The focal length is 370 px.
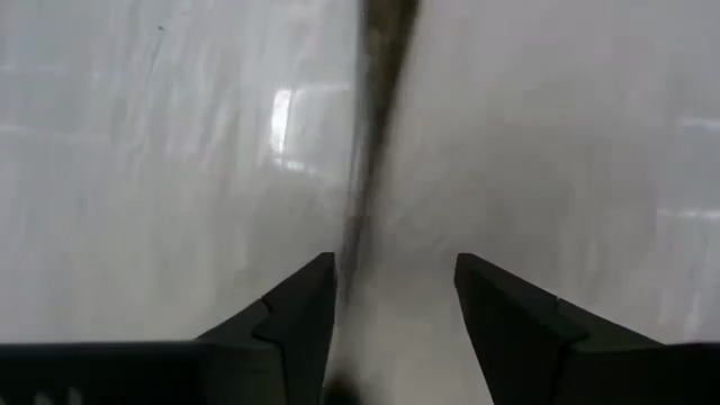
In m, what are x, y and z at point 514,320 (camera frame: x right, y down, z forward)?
(0.031, 0.023, 0.073)

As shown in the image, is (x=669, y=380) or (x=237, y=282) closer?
(x=669, y=380)

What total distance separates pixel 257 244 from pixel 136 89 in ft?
0.259

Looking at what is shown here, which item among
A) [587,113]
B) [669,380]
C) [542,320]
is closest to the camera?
[669,380]

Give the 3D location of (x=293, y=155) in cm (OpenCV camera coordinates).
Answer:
(-2.8, -2.0, 14.7)

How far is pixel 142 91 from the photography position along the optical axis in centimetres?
14.6

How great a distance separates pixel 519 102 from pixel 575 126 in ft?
0.078

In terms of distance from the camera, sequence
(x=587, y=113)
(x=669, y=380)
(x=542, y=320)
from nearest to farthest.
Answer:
1. (x=669, y=380)
2. (x=542, y=320)
3. (x=587, y=113)

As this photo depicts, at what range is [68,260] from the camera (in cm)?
15.8

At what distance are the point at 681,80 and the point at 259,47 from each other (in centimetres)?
16.1

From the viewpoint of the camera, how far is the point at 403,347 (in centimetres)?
15.3

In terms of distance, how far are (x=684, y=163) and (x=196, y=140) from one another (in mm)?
193

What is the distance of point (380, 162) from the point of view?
14.4cm

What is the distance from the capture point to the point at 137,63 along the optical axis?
0.144 m

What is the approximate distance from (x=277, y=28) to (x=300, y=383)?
126 millimetres

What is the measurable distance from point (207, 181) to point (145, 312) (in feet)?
0.218

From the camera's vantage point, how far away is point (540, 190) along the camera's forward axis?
144 mm

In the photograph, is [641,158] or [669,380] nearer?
[669,380]

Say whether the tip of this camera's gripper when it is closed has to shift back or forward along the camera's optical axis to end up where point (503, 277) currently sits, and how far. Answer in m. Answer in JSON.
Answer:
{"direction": "back", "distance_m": 0.023}

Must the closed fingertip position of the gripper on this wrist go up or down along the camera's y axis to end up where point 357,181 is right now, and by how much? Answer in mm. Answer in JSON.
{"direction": "up", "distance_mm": 29}

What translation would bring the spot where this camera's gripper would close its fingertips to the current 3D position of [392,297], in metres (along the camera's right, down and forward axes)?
(0.002, 0.018, 0.041)

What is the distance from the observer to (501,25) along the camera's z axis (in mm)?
135

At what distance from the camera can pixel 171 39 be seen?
142 mm

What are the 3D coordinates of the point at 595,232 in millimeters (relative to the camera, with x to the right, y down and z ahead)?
(94, 10, 146)

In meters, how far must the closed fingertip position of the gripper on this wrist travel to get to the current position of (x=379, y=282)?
0.042

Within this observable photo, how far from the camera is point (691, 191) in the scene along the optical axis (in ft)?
0.465

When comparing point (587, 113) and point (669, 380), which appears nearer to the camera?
point (669, 380)
